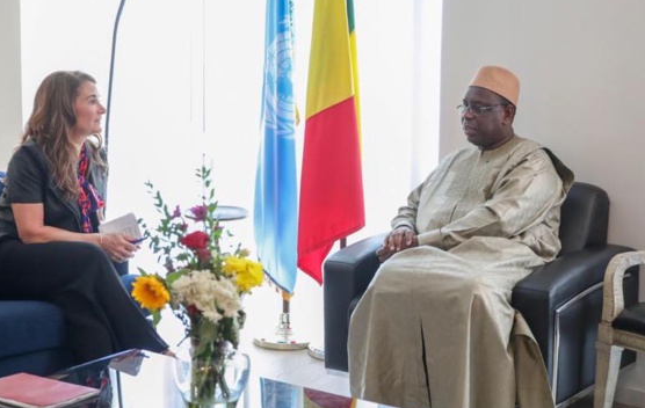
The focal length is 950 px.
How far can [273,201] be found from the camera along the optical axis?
4.31 meters

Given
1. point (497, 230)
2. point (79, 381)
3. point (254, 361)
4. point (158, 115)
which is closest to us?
point (79, 381)

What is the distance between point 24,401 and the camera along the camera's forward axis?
242 centimetres

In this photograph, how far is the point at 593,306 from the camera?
3304mm

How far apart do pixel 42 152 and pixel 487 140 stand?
165 cm

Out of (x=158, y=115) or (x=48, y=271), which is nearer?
(x=48, y=271)

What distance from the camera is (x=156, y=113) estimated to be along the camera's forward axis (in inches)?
215

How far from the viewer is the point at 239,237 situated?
205 inches

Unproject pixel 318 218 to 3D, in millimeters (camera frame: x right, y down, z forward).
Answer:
(-18, 63, 4148)

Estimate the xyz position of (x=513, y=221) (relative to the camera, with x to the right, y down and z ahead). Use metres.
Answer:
(0.67, 0.06, 3.35)

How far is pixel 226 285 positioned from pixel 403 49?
93.9 inches

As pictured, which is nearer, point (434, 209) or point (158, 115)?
point (434, 209)

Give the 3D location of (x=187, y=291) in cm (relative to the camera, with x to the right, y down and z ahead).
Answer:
(-31, 20, 217)

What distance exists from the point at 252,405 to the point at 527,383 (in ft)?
3.29

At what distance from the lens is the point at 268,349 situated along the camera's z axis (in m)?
4.42

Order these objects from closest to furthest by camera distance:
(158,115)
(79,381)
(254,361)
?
(79,381) → (254,361) → (158,115)

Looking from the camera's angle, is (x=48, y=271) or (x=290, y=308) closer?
(x=48, y=271)

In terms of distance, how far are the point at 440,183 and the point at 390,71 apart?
85 cm

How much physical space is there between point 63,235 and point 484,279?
1519mm

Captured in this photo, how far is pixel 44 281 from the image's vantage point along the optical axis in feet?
11.1

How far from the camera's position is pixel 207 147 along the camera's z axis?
5194 mm

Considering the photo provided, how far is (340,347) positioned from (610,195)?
120 centimetres

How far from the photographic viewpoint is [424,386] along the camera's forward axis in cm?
315
